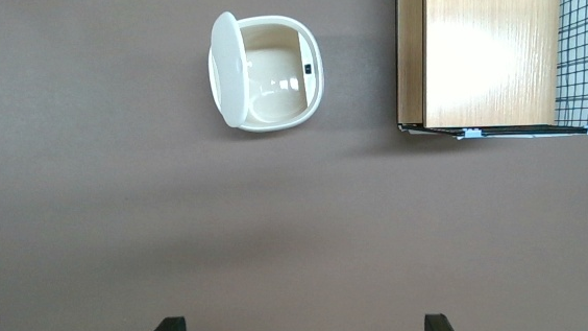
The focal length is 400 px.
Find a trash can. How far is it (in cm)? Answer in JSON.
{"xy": [266, 71], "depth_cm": 59.2}
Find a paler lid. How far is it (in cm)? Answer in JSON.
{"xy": [227, 69], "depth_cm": 45.1}
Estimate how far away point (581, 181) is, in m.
0.650
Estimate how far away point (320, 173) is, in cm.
62.4
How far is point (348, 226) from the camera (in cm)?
63.7
